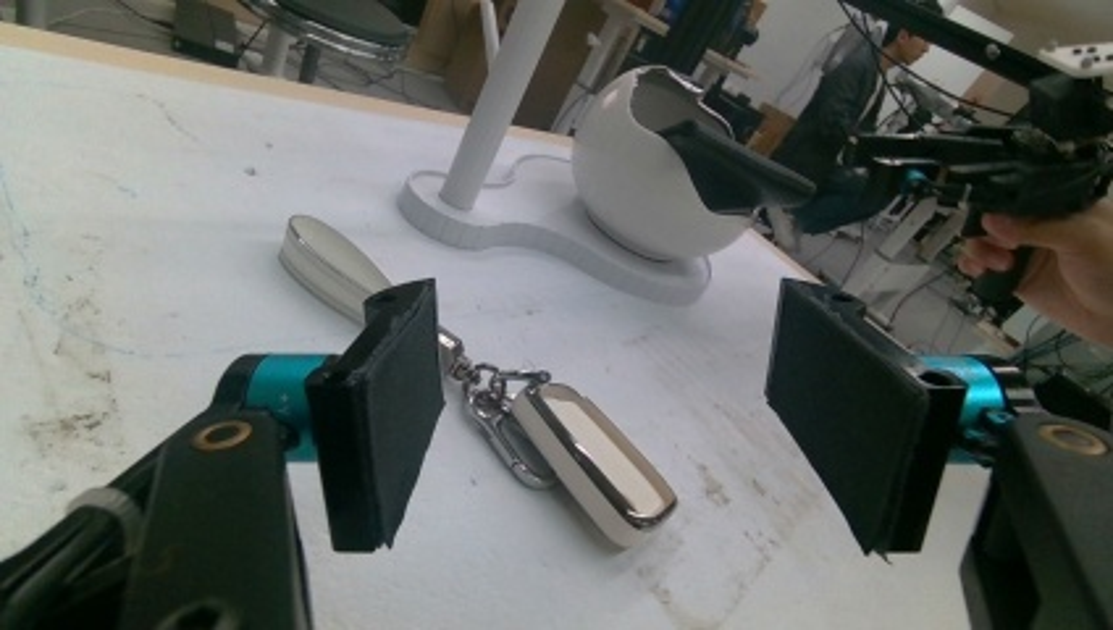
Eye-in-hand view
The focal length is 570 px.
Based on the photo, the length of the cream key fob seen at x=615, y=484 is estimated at 7 centimeters.
